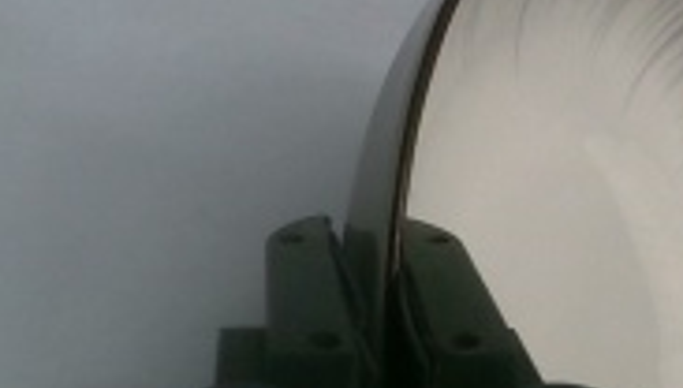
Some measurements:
Query: What's farther from the viewpoint: pixel (95, 42) or pixel (591, 72)? Format: JSON
Result: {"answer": "pixel (591, 72)"}
Query: Where along the depth axis is pixel (673, 76), counting from the camera in centimetres? Format: JSON
Result: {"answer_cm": 20.2}
Query: Find the distance between pixel (214, 166) and the camera. (in centimetres) Format: JSON
Result: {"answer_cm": 16.9}
